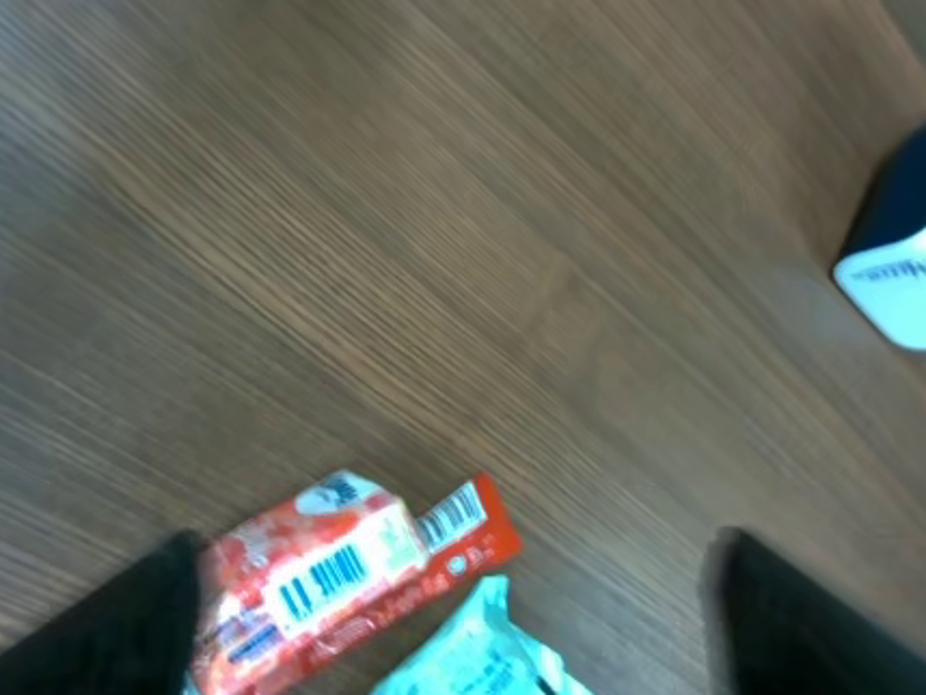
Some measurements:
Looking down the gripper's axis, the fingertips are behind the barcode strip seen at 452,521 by 14 cm.
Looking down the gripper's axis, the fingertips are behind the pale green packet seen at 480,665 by 10 cm.
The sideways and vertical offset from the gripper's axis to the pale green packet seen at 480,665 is 1 cm to the right and 15 cm down.
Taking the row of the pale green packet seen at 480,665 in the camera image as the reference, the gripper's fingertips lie above it.
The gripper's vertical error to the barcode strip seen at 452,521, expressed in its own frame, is 12 cm down.
